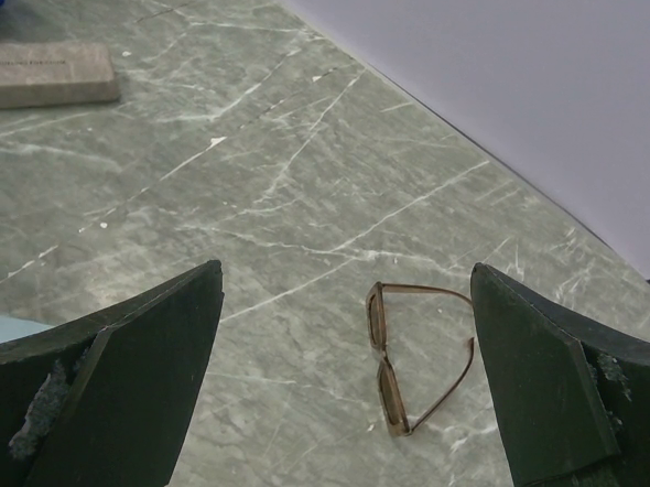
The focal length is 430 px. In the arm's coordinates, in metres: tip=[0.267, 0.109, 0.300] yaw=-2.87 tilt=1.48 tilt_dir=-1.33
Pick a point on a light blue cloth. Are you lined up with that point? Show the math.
Light blue cloth: pixel (18, 325)
Spot straight below the gripper: (260, 421)
Error right in the image ≈ -0.212 m
Error up in the image ≈ 0.061 m
Image right, in the arm's axes = (cos(yaw), sin(yaw)) = (cos(-2.87), sin(-2.87)) = (-0.963, -0.268)
Image up, in the arm's axes = (-sin(yaw), cos(yaw)) = (0.268, -0.963)
Move = error right · image right + error up · image up = -0.212 · (-0.963, -0.268) + 0.061 · (0.268, -0.963) = (0.221, -0.002) m
Target = tip + move = (0.267, 0.109) + (0.221, -0.002) = (0.488, 0.107) m
Distance to move = √(0.221² + (-0.002)²) = 0.221 m
Lined up (within 0.02 m)? 0.221 ≥ 0.02, so no
